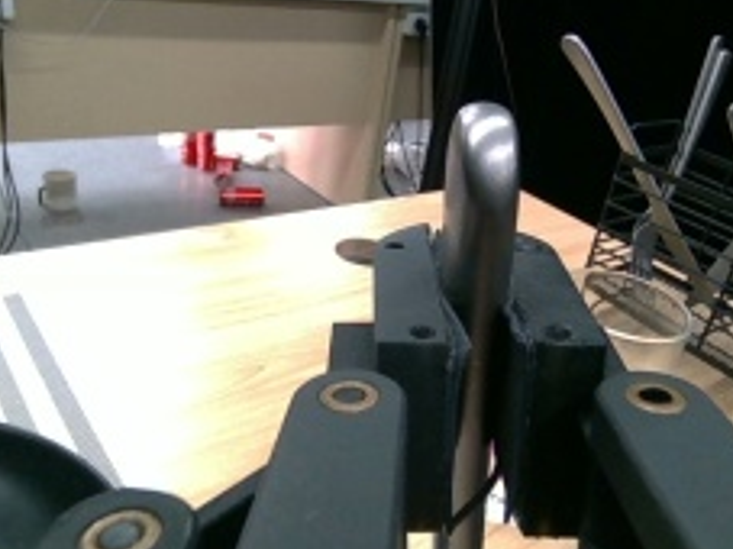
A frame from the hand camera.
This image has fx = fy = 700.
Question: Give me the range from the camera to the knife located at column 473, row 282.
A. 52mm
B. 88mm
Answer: B. 88mm

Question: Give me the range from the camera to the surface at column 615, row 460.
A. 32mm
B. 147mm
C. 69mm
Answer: C. 69mm

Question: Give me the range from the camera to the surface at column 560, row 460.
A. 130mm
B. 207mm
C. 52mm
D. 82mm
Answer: D. 82mm

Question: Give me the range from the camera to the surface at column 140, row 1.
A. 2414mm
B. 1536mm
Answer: B. 1536mm

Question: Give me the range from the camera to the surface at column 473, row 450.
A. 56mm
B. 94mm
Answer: B. 94mm

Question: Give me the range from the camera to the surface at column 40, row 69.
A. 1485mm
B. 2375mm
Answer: A. 1485mm

